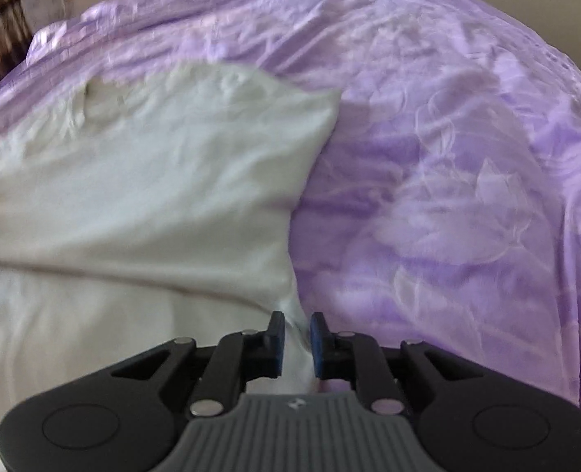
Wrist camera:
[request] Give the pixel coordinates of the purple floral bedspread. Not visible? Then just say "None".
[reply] (467,174)
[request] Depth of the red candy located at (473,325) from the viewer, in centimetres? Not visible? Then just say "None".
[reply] None
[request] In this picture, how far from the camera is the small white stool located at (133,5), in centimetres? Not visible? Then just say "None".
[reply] None
